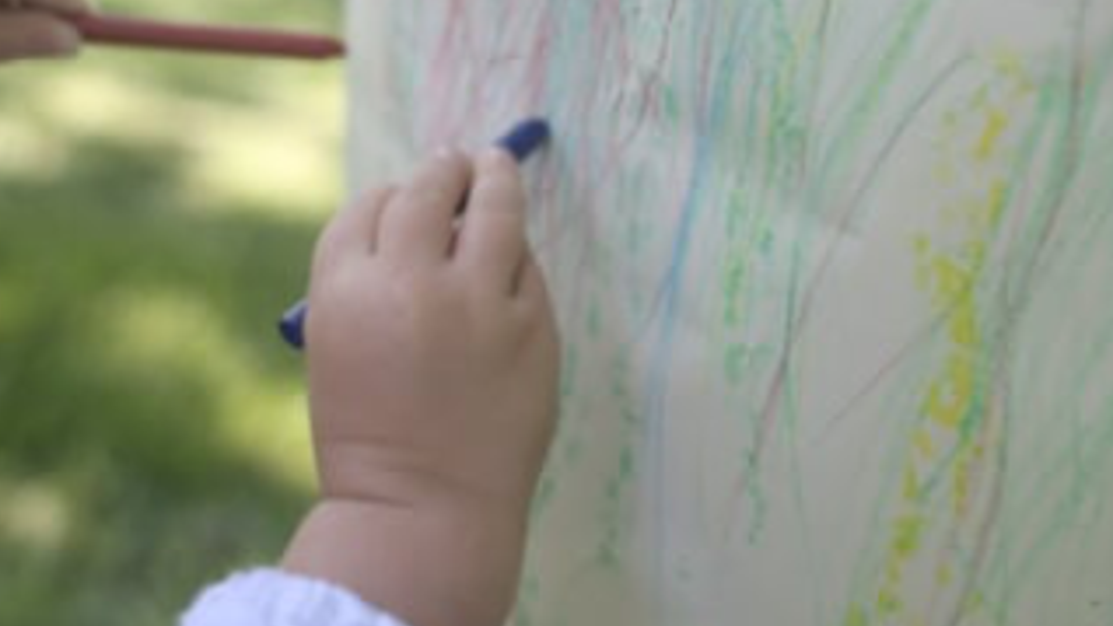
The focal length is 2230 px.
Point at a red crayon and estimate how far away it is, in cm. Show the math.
Pixel: (204, 36)
Endpoints: (75, 26), (341, 50)
Apparent size = sqrt((341 - 75)**2 + (50 - 26)**2) = 267 px
Actual size ~ 7.2 cm
Distance = focal length * actual size / apparent size = 2230 * 7.2 / 267 = 60.1 cm
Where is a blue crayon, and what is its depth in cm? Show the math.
Pixel: (505, 141)
Endpoints: (285, 337), (544, 120)
Apparent size = sqrt((544 - 285)**2 + (337 - 120)**2) = 338 px
Actual size ~ 7.5 cm
Distance = focal length * actual size / apparent size = 2230 * 7.5 / 338 = 49.5 cm
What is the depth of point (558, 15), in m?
0.490
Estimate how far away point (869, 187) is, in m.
0.433
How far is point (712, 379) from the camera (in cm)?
46.5
